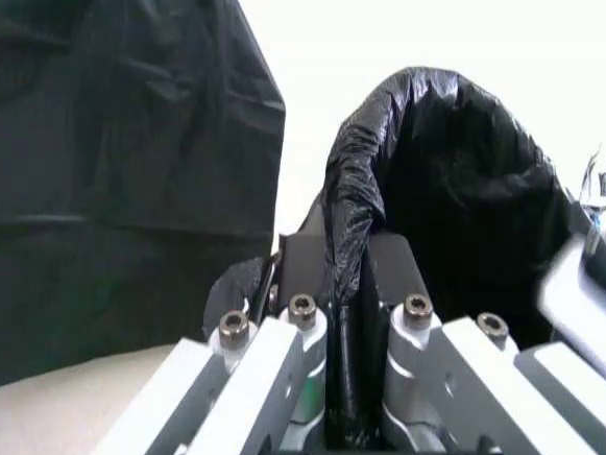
depth of the point at x=72, y=324
Use millimetres.
About 333 mm.
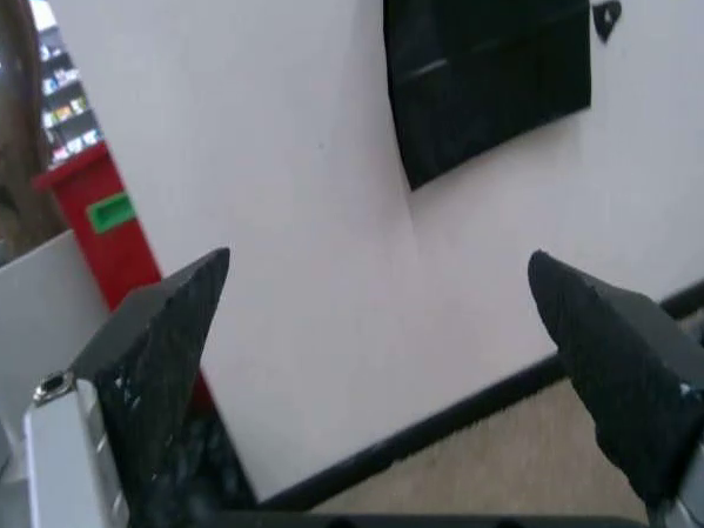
depth of the point at x=429, y=82
Use millimetres.
About 530 mm.
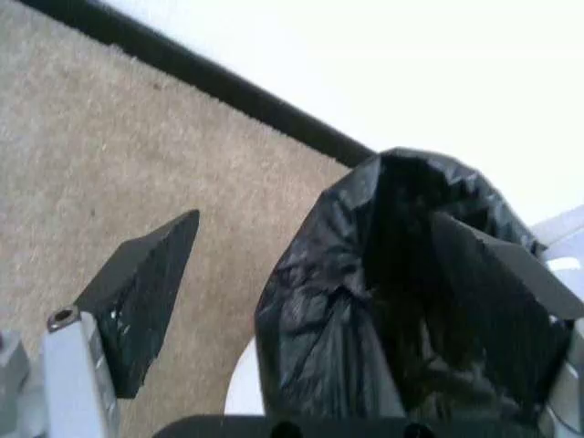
depth of the point at x=45, y=109
Use millimetres.
About 387 mm.
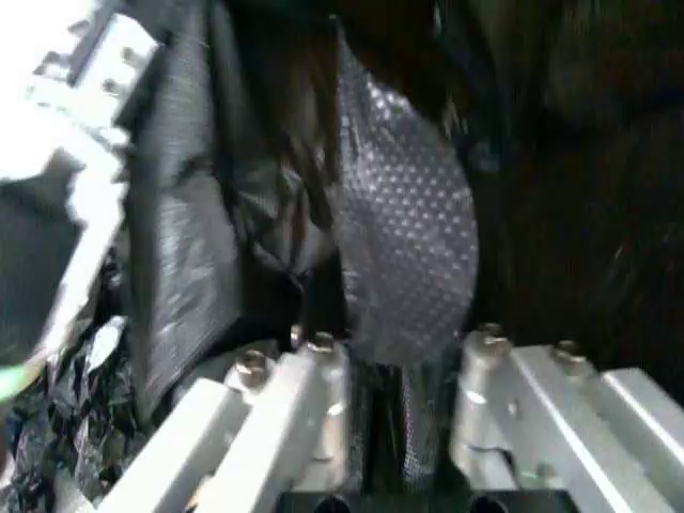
depth of the point at x=161, y=135
Use millimetres.
About 134 mm.
